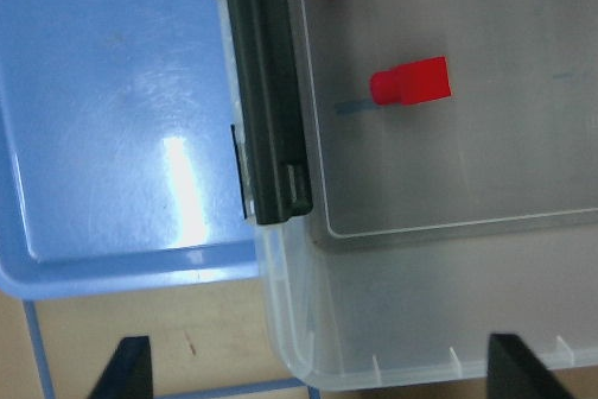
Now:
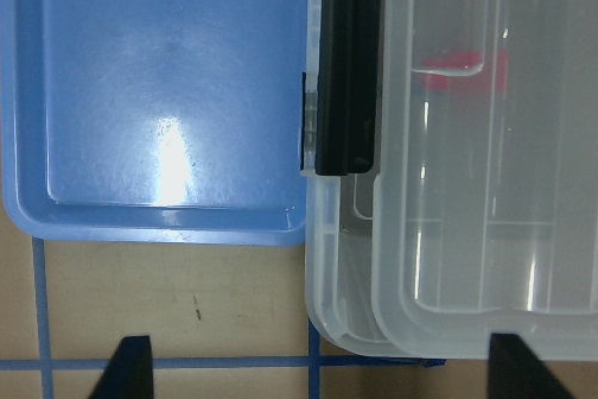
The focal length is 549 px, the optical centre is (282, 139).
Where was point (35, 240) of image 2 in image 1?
[24, 302]
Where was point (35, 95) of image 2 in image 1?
[1, 164]
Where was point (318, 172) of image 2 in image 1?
[258, 222]
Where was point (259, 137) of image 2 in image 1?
[223, 171]
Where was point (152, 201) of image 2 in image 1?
[130, 248]
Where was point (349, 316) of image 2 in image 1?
[315, 350]
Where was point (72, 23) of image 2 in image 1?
[26, 88]
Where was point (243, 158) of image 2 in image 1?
[212, 194]
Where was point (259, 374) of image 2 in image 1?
out of view
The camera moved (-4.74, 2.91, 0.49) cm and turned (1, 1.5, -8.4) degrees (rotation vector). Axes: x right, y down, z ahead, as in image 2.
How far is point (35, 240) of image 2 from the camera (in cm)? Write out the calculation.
Match in image 1: (24, 302)
Lens distortion: small
Without the rotation = (24, 302) rotated by (-1, -1.5, 8.4) degrees = (-17, 273)
Shift in x = -17 - 35 = -52 px
Pixels from centre = -17 - 282 = -299 px
Depth = (focal length * move right - pixels from centre * move ahead) / shift = (549 * (-4.74) - (-299) * 0.49) / (-52) = (-2602.26 - (-146.51)) / (-52) = -2455.75 / (-52) = 47.2 cm
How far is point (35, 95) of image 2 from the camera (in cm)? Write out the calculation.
Match in image 1: (1, 164)
Lens distortion: small
Without the rotation = (1, 164) rotated by (-1, -1.5, 8.4) degrees = (-19, 131)
Shift in x = -19 - 35 = -54 px
Pixels from centre = -19 - 282 = -301 px
Depth = (focal length * move right - pixels from centre * move ahead) / shift = (549 * (-4.74) - (-301) * 0.49) / (-54) = (-2602.26 - (-147.49)) / (-54) = -2454.77 / (-54) = 45.5 cm
